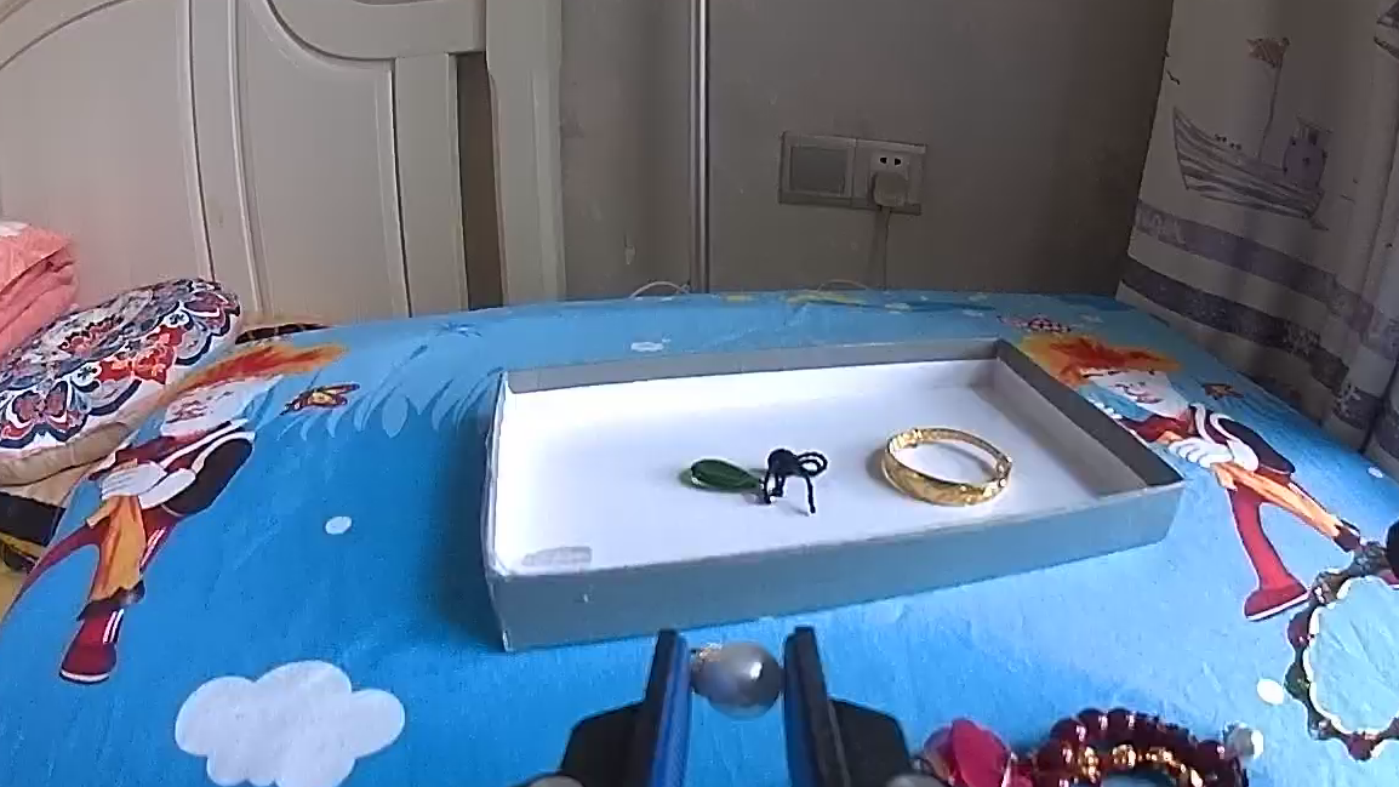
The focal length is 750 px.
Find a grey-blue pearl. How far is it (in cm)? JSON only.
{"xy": [736, 677], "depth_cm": 11.9}
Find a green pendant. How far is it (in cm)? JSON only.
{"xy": [709, 474], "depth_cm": 33.5}
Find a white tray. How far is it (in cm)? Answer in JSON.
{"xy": [601, 545], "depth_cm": 29.8}
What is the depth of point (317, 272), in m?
0.854
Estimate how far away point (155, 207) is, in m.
0.787
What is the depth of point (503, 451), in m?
0.330
